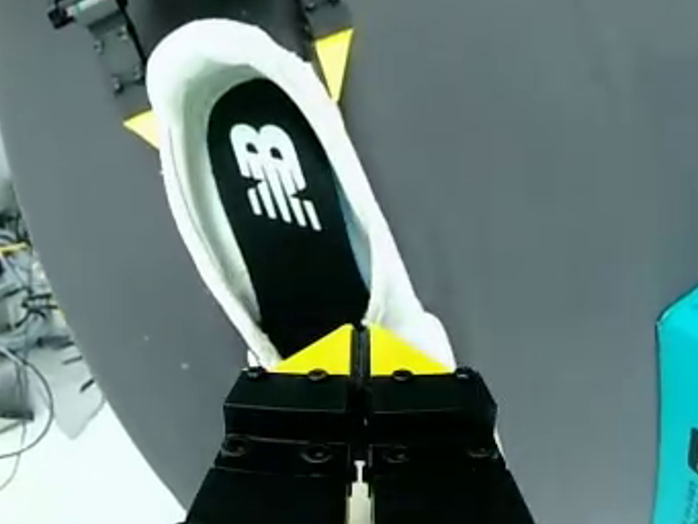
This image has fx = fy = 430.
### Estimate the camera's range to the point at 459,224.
25.6 cm

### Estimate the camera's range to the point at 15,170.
23.5 cm

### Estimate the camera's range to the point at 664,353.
28.4 cm

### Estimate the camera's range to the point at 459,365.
28.0 cm

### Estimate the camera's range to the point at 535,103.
24.0 cm

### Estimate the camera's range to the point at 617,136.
24.8 cm

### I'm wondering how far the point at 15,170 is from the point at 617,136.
42.2 cm

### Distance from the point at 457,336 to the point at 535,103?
15.7 cm

